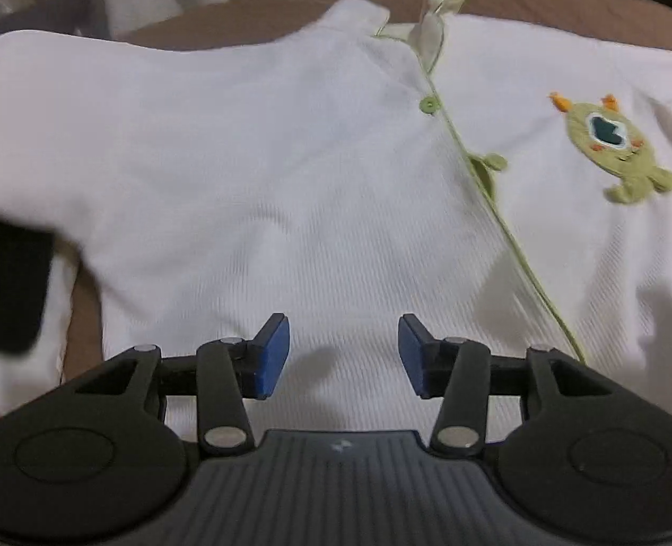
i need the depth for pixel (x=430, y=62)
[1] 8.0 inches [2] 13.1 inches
[2]
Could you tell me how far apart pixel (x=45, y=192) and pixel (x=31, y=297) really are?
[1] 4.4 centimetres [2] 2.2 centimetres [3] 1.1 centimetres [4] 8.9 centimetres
[4]
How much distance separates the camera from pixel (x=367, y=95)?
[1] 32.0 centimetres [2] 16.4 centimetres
[1]
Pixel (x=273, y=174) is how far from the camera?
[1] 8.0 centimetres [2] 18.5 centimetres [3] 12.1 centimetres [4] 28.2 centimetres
[4]
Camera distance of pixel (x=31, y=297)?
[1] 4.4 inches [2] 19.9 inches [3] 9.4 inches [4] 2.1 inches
[3]
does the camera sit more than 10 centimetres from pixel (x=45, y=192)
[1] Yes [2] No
[1]
